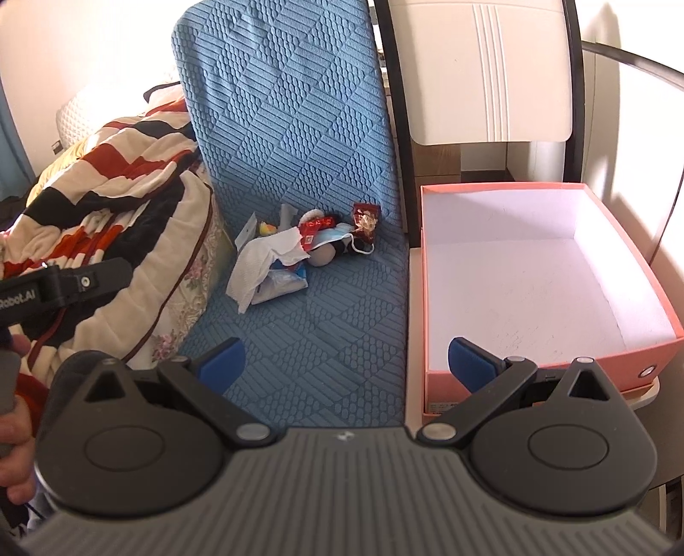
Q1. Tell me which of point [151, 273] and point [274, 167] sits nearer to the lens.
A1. point [151, 273]

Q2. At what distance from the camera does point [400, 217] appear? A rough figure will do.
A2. 22 in

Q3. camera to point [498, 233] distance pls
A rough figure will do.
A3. 21 in

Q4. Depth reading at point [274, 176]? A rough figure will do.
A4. 22 in

